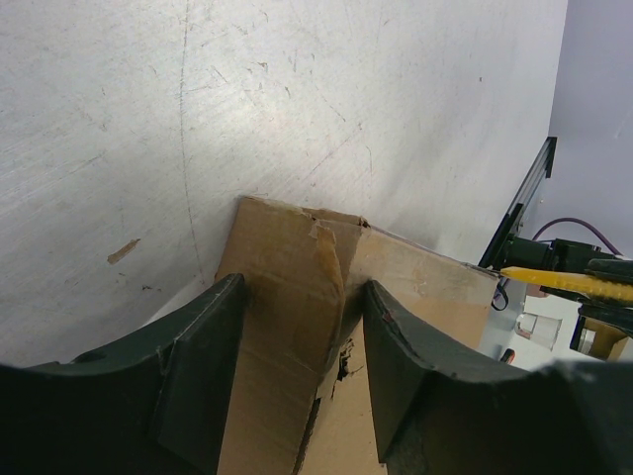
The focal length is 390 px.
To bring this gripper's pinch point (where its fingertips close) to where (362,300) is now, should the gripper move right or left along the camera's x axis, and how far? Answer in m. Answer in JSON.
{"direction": "right", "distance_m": 0.022}

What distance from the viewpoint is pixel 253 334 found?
0.143m

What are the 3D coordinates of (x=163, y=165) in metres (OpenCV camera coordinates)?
(-0.053, -0.027, 0.136)

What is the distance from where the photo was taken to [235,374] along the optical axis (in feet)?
0.481

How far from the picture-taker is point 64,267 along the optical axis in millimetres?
118

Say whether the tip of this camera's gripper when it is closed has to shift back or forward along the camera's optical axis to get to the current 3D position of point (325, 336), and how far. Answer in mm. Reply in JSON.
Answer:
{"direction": "back", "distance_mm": 22}

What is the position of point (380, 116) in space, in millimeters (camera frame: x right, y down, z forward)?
(40, -77, 238)

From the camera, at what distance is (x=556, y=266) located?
55.1 centimetres

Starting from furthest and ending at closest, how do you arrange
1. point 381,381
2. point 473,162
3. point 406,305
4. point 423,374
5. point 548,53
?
1. point 548,53
2. point 473,162
3. point 406,305
4. point 381,381
5. point 423,374

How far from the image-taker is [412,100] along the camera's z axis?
26.7 cm

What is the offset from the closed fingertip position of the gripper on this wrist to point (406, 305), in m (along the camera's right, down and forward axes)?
(0.048, 0.012, 0.030)

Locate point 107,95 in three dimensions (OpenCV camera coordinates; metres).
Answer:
(-0.062, -0.044, 0.116)

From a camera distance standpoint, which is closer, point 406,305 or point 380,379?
point 380,379

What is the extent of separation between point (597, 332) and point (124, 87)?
2.899 meters

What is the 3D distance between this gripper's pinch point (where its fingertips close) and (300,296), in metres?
0.016

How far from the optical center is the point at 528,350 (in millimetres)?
1069

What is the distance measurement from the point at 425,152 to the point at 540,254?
369mm

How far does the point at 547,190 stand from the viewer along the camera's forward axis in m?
0.833

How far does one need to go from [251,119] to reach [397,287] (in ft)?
0.305

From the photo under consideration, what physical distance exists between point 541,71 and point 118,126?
0.612 m

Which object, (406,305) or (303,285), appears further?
(406,305)

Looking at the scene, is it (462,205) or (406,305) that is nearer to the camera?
(406,305)

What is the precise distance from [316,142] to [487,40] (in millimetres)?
253

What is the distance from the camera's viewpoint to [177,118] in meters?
0.135

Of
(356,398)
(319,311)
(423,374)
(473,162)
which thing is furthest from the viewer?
(473,162)

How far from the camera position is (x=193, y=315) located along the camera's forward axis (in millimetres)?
102

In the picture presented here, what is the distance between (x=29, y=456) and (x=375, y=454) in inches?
7.27
